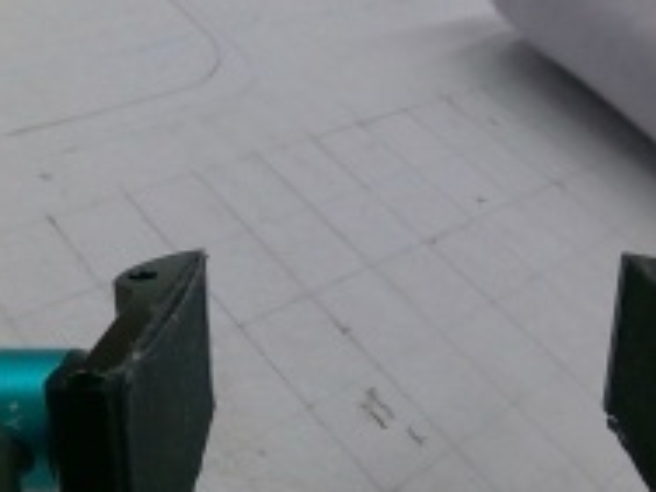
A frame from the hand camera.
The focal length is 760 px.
**Question:** For this image, determine the depth of pixel (514, 172). A rough figure will do. Write numbers in words.
**Answer:** Two hundred thirty millimetres

**Question:** Given pixel (458, 350) and pixel (88, 43), return the one farther from the camera.
**Answer:** Pixel (88, 43)

**Question:** What distance separates pixel (200, 134) from the camera? A rough figure will do. Write numbers in words.
**Answer:** Two hundred eight millimetres

